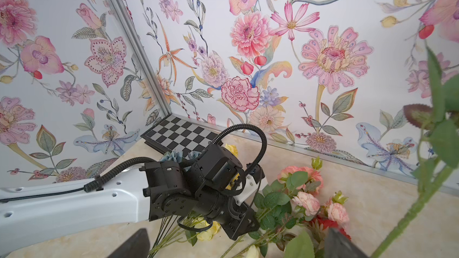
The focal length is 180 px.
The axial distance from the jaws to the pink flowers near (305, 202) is 241 millimetres.
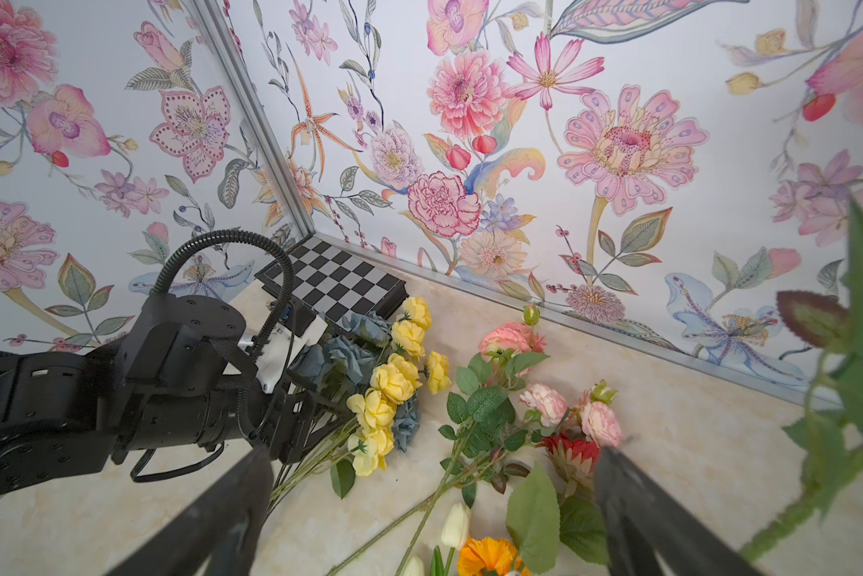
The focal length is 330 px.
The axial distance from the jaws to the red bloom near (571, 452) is 204 millimetres.
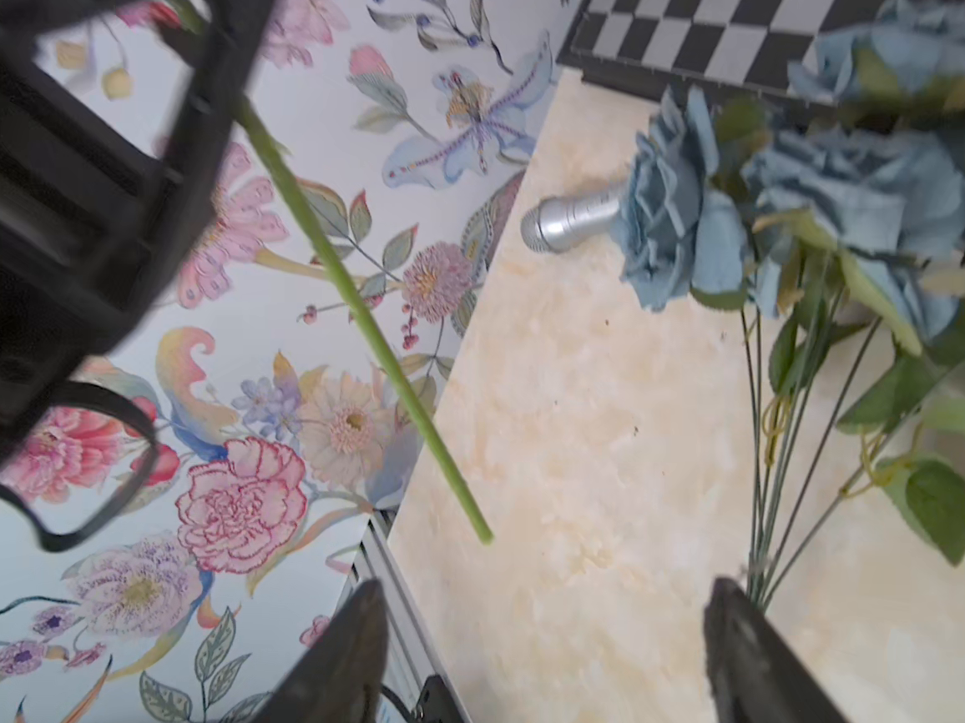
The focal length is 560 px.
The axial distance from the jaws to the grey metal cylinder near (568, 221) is 392 millimetres.
